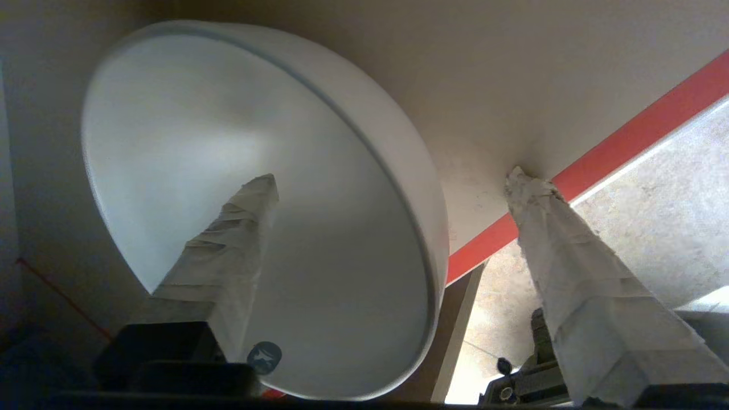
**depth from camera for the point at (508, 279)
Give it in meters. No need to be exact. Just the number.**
0.73

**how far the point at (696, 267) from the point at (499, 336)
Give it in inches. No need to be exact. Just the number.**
15

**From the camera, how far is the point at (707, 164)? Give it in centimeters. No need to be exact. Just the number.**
50

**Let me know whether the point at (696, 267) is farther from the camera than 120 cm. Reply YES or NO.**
NO

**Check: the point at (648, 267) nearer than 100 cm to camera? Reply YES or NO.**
YES

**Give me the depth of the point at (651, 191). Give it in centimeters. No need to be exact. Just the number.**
55

